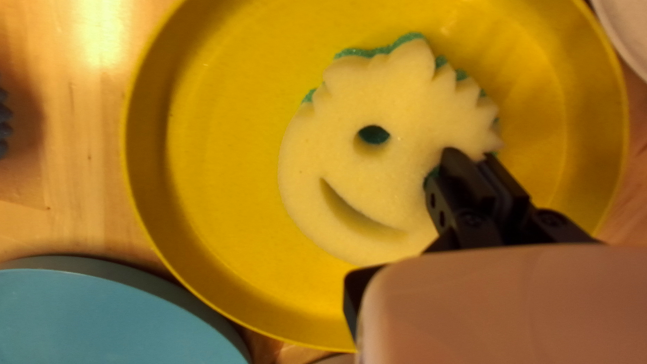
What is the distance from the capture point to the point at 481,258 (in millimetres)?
77

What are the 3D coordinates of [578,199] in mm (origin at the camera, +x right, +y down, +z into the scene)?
(141, 10, 195)

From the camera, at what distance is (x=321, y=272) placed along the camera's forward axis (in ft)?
0.803

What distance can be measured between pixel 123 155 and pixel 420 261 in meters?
0.154

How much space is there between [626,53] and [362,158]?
116mm

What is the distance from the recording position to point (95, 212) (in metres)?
0.226

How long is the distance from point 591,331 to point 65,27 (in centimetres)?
22.1

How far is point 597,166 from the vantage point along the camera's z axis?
0.180 meters

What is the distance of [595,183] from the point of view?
0.185 meters

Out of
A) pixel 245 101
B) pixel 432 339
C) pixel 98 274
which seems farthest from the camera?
pixel 98 274

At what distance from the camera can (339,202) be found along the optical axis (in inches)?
6.52

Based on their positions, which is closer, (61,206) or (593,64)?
(593,64)

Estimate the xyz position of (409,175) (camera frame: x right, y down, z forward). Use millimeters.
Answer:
(38, -2, 150)

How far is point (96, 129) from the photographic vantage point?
196 mm

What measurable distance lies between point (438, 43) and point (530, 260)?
12.0 cm

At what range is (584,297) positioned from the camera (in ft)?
0.221

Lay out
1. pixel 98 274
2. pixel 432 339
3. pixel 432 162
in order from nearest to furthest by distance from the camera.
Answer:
pixel 432 339 → pixel 432 162 → pixel 98 274

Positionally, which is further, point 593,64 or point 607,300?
point 593,64

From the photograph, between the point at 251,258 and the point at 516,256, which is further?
the point at 251,258

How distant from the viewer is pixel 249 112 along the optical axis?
0.606ft

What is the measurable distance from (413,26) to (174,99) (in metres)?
0.119

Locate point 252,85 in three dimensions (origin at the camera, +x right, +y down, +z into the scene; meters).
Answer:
(-0.034, -0.047, 0.177)

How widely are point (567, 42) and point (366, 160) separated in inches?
3.99
